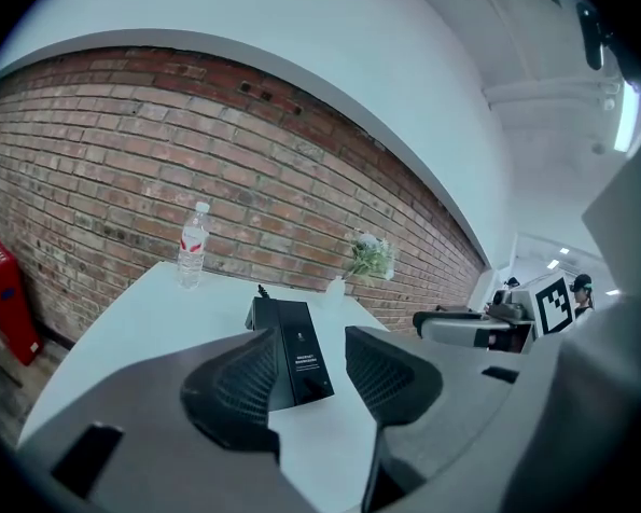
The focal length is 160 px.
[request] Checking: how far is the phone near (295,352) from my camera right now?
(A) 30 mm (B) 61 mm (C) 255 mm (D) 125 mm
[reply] C
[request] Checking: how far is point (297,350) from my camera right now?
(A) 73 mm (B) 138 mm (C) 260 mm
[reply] C
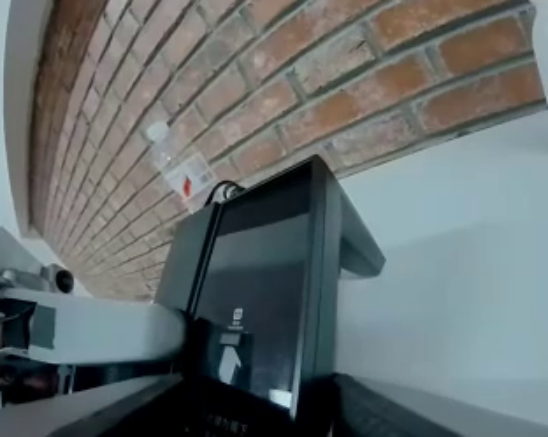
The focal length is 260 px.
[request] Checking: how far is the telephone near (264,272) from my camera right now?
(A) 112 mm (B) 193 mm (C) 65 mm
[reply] A
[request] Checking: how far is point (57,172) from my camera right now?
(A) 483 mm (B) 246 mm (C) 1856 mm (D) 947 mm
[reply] D
